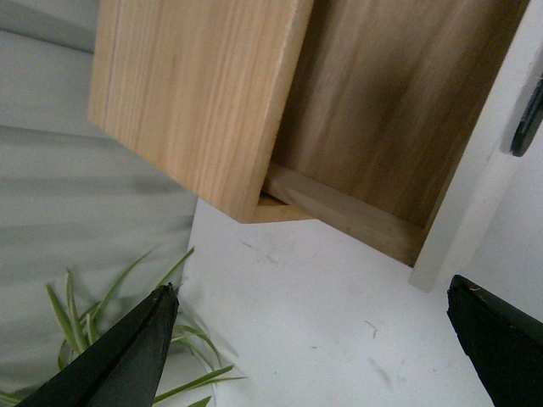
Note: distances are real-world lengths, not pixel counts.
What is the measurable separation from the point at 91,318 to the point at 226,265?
8.04 inches

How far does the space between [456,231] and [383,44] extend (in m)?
0.144

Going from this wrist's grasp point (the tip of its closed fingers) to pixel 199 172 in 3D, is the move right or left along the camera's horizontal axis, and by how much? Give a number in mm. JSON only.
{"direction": "left", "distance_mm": 53}

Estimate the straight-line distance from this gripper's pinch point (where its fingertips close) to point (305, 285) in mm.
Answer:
323

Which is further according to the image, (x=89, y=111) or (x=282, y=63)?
(x=89, y=111)

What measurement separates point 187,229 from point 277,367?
264mm

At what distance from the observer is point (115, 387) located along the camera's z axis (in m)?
0.069

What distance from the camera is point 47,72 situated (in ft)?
1.130

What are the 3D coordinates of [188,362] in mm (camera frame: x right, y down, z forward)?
(-136, 254, 554)

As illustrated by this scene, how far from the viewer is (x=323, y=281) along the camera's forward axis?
0.396m

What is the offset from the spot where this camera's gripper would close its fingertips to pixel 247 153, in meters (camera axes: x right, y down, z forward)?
(-0.022, -0.050, 0.075)

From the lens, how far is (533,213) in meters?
0.260

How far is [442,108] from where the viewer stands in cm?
19.3

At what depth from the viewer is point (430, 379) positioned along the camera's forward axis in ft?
1.036

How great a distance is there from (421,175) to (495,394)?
0.458ft

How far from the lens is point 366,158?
0.737 feet

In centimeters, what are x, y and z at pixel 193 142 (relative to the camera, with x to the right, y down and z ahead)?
(-4.9, -4.1, 21.1)

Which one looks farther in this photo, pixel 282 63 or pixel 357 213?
pixel 357 213

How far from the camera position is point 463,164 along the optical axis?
0.122 m

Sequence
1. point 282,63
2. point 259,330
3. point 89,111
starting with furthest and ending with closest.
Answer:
point 259,330, point 89,111, point 282,63

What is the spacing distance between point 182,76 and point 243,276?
332 mm

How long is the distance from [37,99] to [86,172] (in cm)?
10.3

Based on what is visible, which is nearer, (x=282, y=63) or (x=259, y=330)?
(x=282, y=63)

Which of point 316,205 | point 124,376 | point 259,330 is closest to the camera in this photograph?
point 124,376

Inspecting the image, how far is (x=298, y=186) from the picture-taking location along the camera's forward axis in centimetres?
21.2

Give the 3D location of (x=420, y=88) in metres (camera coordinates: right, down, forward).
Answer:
(0.089, -0.071, 0.200)

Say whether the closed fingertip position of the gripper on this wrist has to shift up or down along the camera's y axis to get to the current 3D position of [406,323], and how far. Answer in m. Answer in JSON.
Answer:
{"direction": "down", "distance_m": 0.092}
